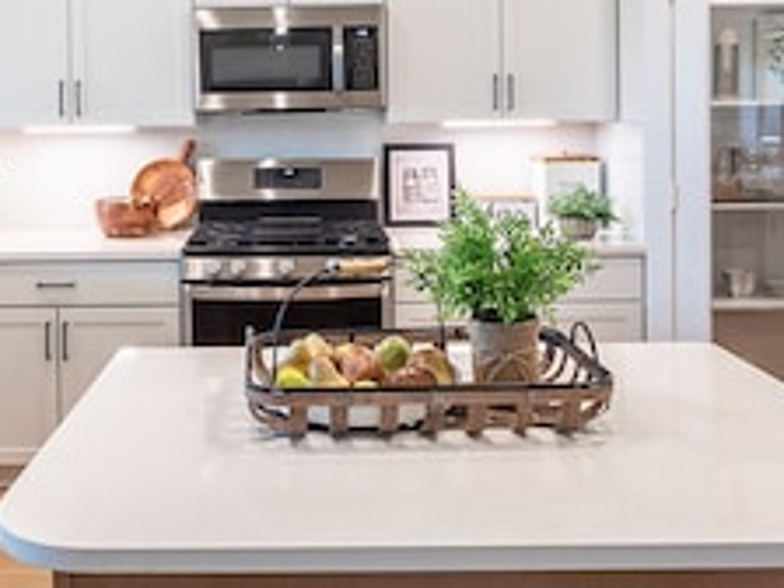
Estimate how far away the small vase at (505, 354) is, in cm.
172.7
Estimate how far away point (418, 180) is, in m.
4.504
